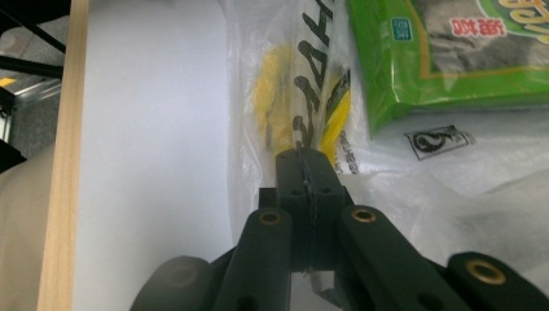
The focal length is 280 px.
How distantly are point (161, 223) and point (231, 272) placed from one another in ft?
0.262

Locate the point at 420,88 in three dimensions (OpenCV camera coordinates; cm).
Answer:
(5.6, -2.5, 10.7)

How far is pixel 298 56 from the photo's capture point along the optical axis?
4.98 inches

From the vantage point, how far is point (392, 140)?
0.101m

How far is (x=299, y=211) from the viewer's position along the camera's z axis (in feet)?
0.253

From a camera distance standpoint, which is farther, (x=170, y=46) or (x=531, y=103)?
(x=170, y=46)

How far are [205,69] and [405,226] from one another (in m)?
0.124

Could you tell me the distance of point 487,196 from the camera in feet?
0.302

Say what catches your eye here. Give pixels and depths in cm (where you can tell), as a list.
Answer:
- film (453,188)
- green packet (453,52): 10.9 cm

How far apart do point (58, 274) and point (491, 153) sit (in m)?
0.201

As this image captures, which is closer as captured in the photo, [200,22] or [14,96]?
[200,22]

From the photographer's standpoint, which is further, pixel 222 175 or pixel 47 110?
pixel 47 110

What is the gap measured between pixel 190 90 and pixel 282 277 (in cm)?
12.3

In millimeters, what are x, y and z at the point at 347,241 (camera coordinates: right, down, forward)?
(17, 20, 66)

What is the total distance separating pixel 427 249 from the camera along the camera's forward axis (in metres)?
0.087

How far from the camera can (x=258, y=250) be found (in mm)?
60

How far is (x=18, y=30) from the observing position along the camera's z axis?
1.398 meters

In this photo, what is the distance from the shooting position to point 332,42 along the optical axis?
0.127 m
